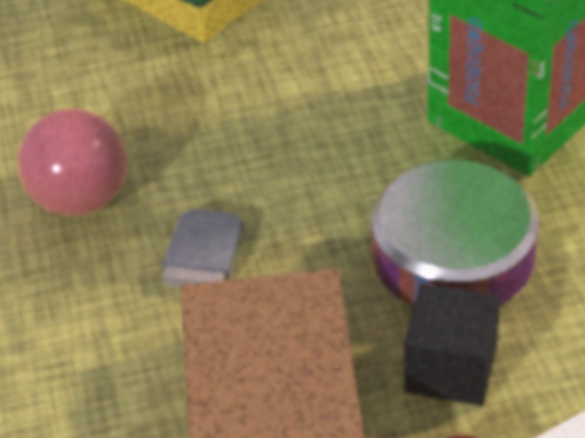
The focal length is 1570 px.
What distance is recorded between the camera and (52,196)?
820 mm

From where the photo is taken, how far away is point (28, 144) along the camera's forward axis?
0.82 m

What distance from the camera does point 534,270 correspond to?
808 mm

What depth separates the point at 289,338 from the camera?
0.73m

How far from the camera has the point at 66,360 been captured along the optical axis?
0.78 metres
